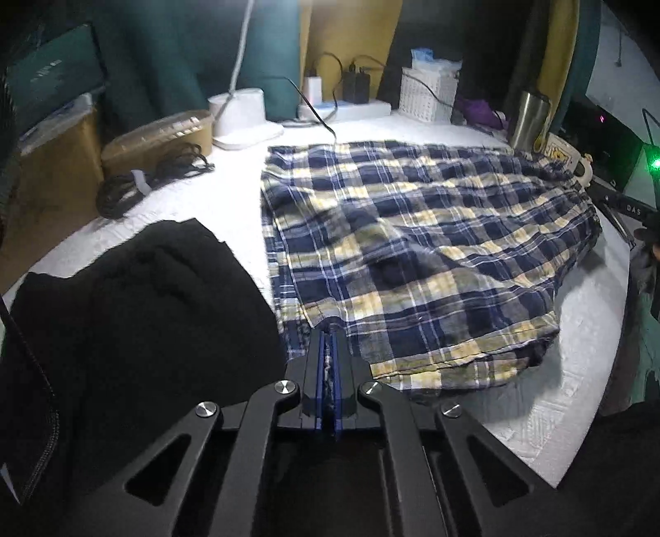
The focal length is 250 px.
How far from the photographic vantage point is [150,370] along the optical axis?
0.106m

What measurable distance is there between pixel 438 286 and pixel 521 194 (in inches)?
8.14

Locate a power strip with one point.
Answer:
[351,110]

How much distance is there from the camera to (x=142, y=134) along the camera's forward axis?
0.239 meters

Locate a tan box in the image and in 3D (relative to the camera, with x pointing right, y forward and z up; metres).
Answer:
[161,136], at (-0.203, 0.227, 0.166)

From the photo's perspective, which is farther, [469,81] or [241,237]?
[469,81]

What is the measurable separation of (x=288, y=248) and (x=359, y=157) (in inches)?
5.77

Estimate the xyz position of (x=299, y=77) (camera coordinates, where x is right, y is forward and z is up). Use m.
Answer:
(-0.047, 0.332, 0.327)

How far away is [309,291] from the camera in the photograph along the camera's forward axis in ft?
0.492

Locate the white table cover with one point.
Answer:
(578, 372)

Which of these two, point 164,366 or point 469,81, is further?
point 469,81

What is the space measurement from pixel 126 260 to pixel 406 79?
1.848 ft

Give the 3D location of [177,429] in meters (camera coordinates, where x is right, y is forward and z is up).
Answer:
(-0.043, 0.053, -0.045)

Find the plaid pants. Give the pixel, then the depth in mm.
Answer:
(413, 248), 153 mm

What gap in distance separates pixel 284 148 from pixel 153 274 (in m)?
0.208

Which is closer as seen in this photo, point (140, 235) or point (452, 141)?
point (140, 235)

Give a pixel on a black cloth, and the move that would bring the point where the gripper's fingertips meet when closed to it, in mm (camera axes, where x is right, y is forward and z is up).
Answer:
[144,310], offset (-113, -4, 11)

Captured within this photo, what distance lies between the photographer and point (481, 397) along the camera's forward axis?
0.365 feet

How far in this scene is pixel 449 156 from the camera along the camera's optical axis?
9.91 inches

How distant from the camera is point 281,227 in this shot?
188 millimetres

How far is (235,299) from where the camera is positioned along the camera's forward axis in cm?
14.3

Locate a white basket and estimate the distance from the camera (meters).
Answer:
(429,97), 0.385 meters

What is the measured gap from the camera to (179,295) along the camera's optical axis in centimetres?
13.6
